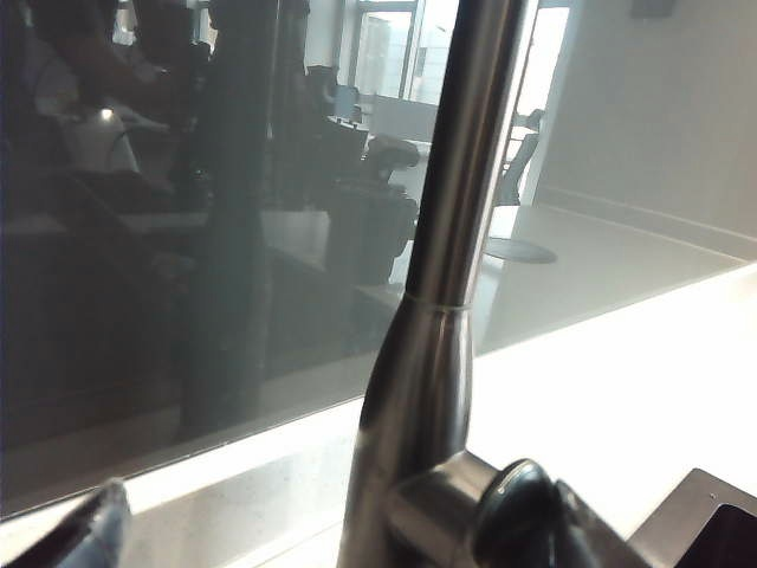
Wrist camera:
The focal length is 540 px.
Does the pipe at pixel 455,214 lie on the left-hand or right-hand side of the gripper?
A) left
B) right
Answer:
B) right
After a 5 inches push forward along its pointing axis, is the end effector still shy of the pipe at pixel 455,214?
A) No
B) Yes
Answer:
A) No
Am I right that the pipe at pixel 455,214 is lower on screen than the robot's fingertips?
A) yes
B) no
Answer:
B) no
